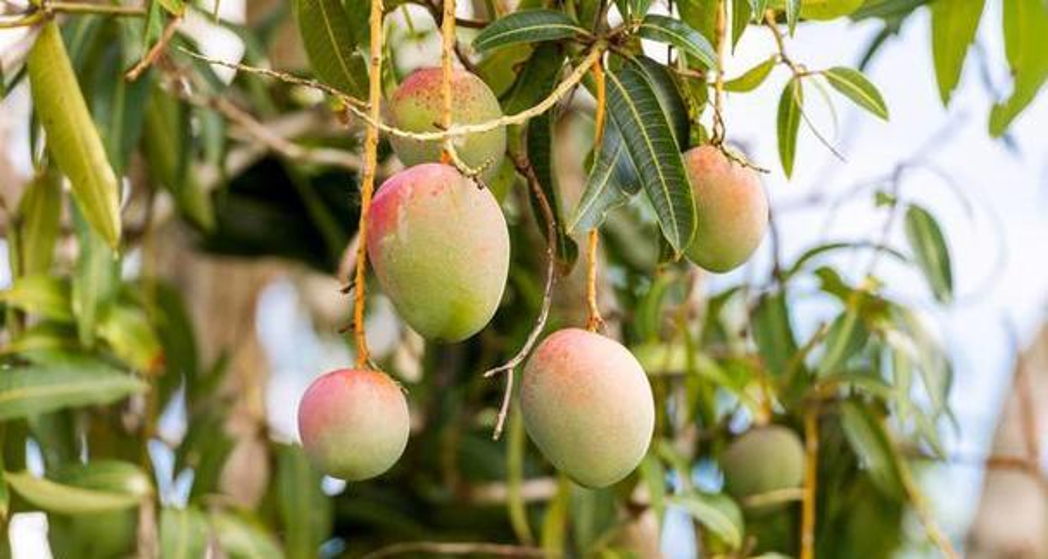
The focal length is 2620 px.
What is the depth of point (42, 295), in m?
2.29
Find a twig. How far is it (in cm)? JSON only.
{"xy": [434, 135], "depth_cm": 141.3}
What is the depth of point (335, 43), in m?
1.67
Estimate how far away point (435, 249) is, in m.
1.42
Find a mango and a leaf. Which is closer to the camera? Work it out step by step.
Mango: at (439, 251), depth ≈ 141.8 cm
Leaf: at (73, 133), depth ≈ 185.7 cm
Depths: 141.8 < 185.7
Closer: mango
